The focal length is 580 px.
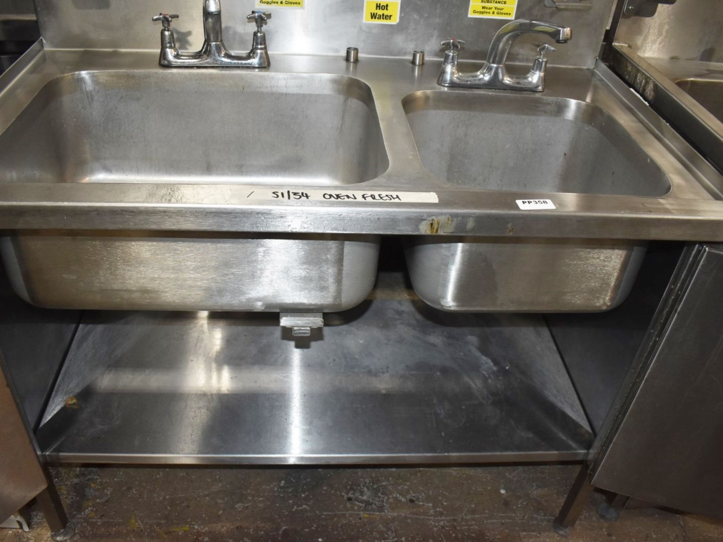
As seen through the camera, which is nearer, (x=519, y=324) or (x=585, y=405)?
(x=585, y=405)

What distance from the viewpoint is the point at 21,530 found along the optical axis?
4.37 ft

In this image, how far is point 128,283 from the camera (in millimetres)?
967

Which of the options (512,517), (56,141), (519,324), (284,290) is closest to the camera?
(284,290)

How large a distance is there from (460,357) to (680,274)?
2.32 feet

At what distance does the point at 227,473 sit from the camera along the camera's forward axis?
4.95ft

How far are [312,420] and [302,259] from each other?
1.78ft

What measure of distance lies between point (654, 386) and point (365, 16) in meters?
1.00

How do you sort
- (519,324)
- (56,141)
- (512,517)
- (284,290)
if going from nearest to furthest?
(284,290), (56,141), (512,517), (519,324)

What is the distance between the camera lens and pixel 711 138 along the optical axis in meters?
1.09

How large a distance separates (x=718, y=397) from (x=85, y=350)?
1430 millimetres

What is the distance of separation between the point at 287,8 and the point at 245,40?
12 cm

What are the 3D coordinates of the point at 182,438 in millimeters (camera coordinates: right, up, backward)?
(-403, -378, -1294)

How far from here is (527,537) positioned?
1.42 metres

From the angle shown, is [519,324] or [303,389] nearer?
[303,389]

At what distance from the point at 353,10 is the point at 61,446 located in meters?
1.16

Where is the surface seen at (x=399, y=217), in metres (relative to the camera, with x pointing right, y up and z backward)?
(0.06, 0.08, -0.86)

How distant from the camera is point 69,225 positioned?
0.82m

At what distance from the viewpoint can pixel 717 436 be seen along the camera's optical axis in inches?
44.1

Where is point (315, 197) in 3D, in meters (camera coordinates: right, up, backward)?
(-0.07, 0.11, -0.86)

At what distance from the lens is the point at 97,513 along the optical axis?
1386 millimetres

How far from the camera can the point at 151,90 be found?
1295 mm
